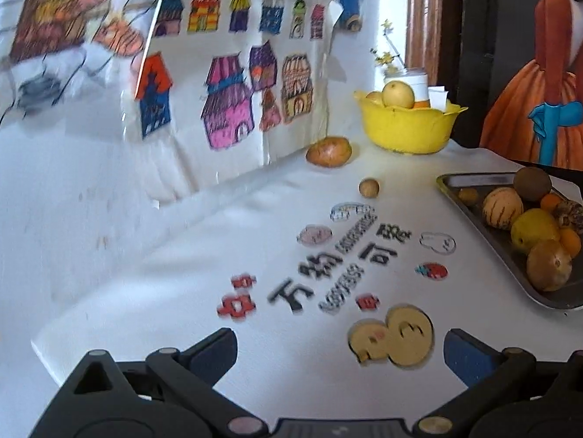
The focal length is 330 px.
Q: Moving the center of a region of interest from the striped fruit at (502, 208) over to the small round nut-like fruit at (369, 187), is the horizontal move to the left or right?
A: Left
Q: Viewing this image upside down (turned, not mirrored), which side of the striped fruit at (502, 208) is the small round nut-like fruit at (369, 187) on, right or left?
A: Right
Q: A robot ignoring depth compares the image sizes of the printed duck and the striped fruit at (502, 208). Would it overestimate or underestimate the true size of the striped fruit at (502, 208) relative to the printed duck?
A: Underestimate
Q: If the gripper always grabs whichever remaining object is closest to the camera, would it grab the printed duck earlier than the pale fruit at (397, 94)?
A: Yes
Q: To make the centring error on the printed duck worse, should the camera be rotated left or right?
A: Left
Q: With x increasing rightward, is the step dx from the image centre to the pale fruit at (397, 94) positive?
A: Yes
